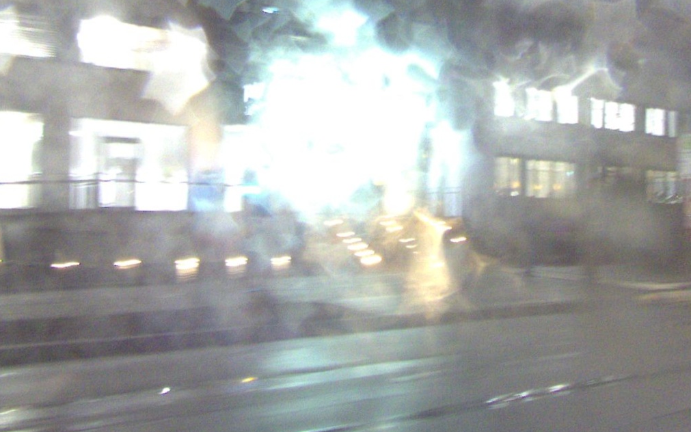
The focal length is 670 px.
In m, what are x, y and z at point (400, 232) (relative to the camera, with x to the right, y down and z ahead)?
(1.53, 0.46, 19.67)

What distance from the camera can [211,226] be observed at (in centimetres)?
1785

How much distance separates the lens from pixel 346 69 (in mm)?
25552

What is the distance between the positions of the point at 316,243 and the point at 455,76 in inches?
521

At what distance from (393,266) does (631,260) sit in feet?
33.0

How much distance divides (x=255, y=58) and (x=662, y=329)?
6.76 metres

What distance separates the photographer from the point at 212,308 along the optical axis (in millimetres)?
9614

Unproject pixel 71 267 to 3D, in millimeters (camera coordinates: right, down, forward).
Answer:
(-5383, 971, 12799)

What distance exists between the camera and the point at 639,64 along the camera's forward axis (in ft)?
120

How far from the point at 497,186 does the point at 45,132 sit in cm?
1545

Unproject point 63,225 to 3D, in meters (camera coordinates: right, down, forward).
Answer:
(-6.78, 0.23, 15.61)

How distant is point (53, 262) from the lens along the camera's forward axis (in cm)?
1279

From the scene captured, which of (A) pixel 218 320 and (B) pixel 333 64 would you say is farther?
(B) pixel 333 64

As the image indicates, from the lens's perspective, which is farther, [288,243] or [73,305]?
[288,243]

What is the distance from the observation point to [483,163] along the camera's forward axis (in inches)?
1177

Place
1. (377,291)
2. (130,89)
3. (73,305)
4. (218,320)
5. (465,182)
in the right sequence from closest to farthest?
(218,320) < (73,305) < (377,291) < (130,89) < (465,182)

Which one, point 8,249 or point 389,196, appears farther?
point 389,196

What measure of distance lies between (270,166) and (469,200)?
11.6m

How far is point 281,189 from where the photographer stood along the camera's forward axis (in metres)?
20.8

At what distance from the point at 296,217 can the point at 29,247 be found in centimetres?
724

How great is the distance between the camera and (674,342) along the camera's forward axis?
337 inches

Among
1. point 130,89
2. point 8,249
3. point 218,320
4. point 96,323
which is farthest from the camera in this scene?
point 130,89

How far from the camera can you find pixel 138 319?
8.63 meters
